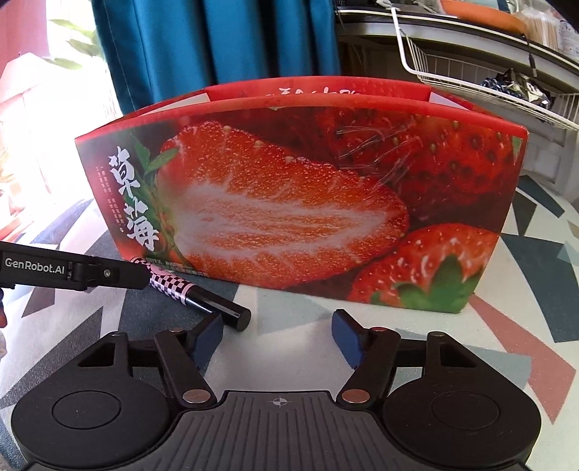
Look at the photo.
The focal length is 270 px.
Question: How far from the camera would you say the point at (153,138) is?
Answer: The camera is 139 mm from the point at (153,138).

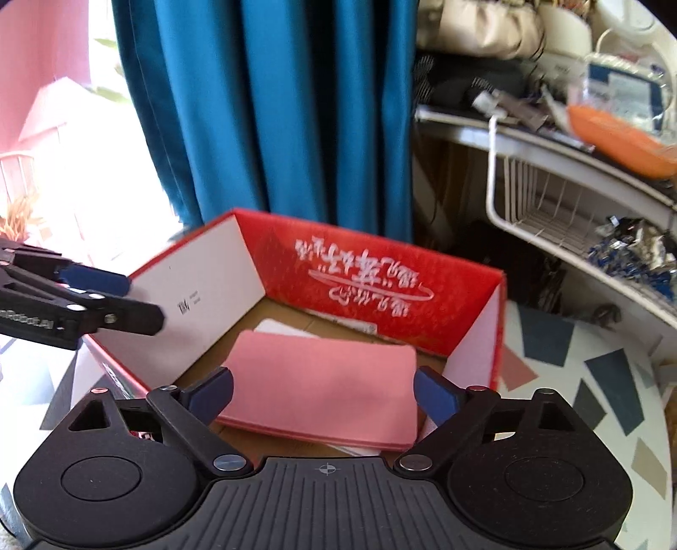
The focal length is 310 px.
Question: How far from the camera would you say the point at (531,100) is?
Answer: The camera is 291 mm from the point at (531,100).

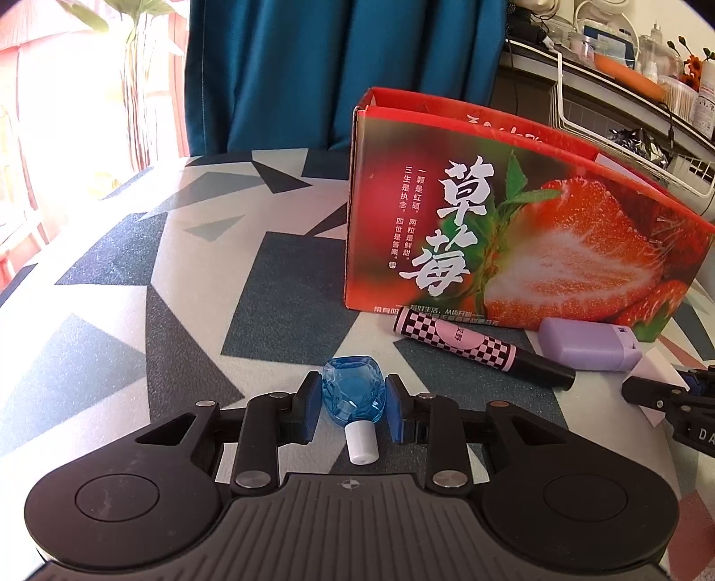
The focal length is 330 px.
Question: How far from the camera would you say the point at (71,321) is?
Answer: The camera is 184 mm from the point at (71,321).

